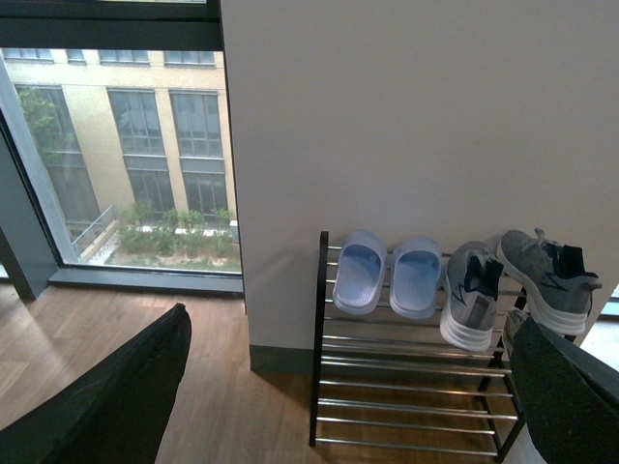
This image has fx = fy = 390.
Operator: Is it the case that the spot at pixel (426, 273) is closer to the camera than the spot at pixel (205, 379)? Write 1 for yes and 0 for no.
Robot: 1
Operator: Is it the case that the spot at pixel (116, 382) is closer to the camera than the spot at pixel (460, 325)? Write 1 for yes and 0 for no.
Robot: 1
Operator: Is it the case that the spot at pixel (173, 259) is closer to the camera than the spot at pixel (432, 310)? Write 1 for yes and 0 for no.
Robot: 0
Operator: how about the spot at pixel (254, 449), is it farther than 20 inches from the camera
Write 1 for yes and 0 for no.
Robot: 1
